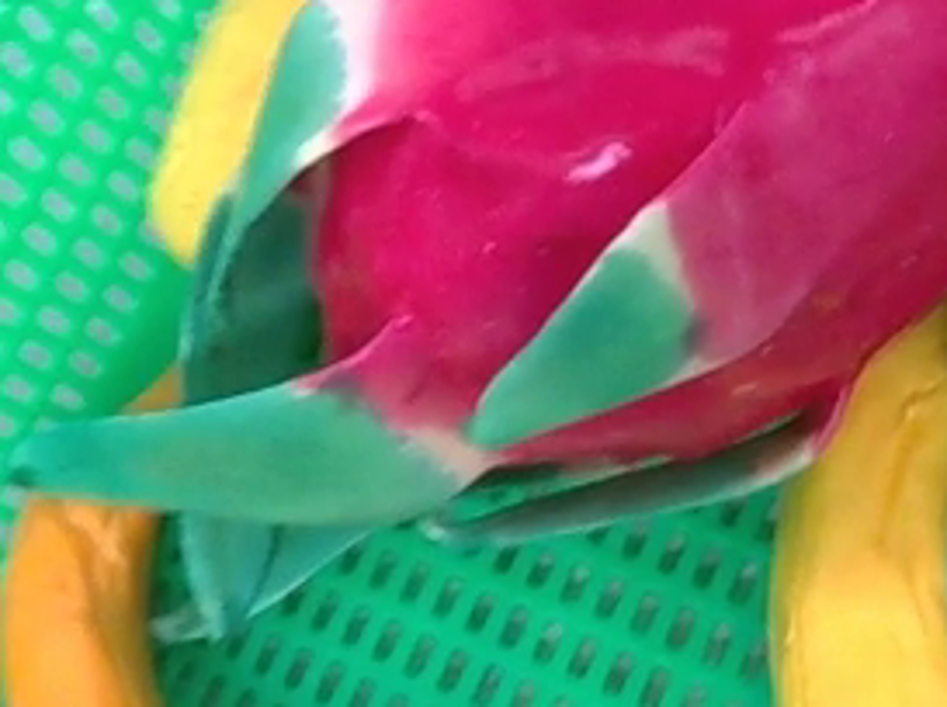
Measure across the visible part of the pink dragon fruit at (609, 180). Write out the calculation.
Physical size ≈ 8.6 cm
Opposite edges: (316, 1), (878, 344)
Apparent size = √((878 - 316)² + (344 - 1)²) = 658 px
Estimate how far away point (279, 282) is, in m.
0.215
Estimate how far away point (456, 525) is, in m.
0.212
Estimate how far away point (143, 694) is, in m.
0.235
